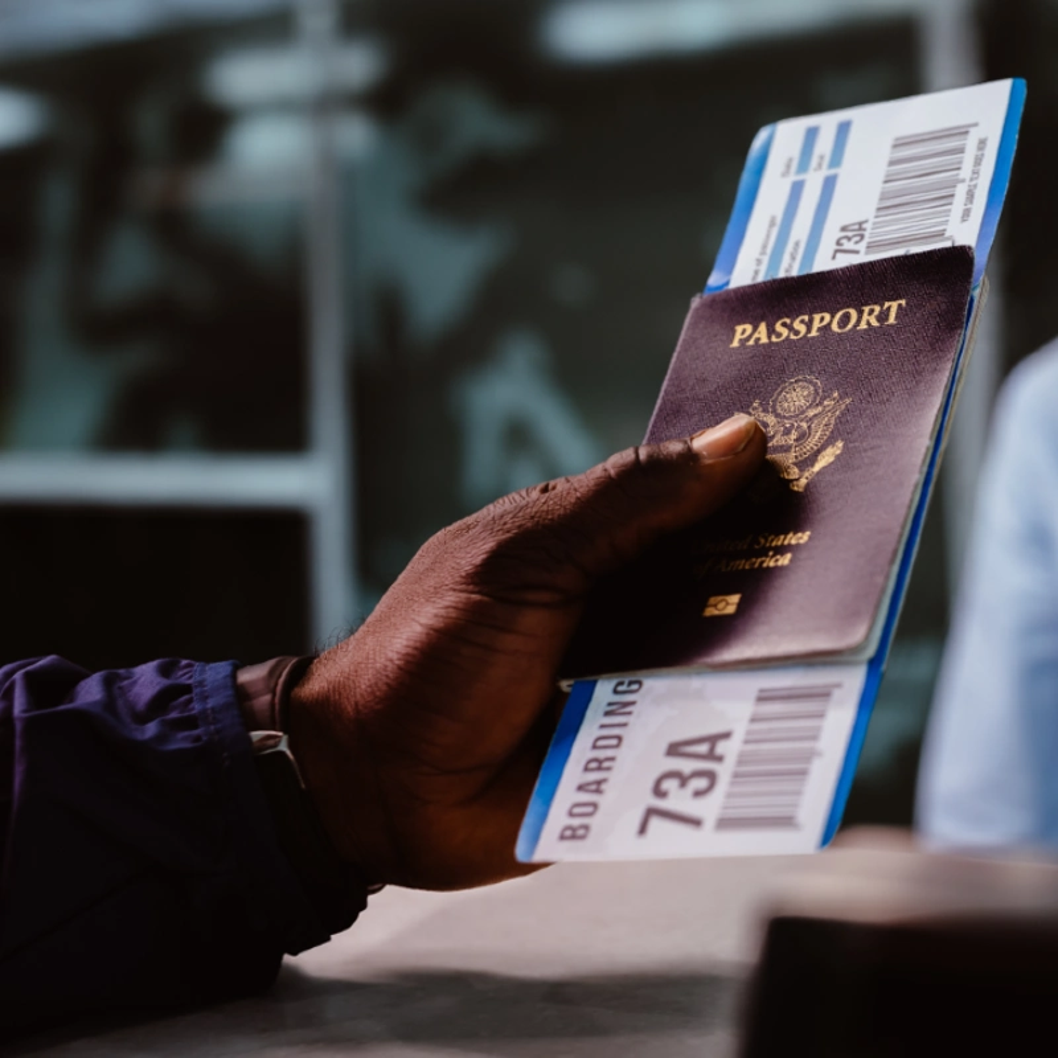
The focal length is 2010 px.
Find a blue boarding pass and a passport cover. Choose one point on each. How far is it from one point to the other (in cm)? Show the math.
Blue boarding pass: pixel (782, 714), depth: about 55.5 cm
Passport cover: pixel (815, 476), depth: about 60.7 cm
Difference across the image: about 6.9 cm
Depth difference = 60.7 - 55.5 = 5.2 cm
Distance = sqrt(difference across the image^2 + depth difference^2) = sqrt(6.9^2 + 5.2^2) = 8.6 cm
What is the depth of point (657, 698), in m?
0.582
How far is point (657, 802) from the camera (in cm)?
55.6
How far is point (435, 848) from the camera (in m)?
0.658
